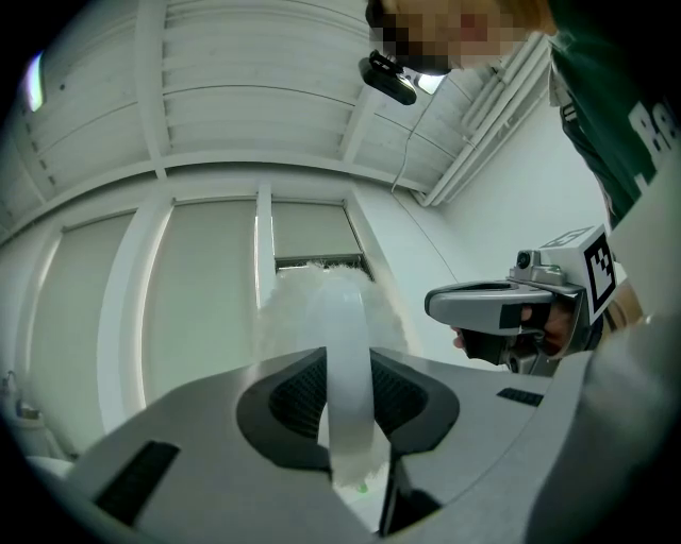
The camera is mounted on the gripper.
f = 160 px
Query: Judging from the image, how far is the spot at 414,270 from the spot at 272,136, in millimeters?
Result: ~1510mm
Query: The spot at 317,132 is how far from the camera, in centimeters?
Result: ~105.6cm
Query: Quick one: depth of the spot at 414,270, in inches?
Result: ~44.8in
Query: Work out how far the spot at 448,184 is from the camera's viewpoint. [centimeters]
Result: ~161.1cm
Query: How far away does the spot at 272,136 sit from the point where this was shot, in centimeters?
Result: ~97.5cm
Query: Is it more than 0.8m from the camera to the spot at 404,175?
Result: Yes
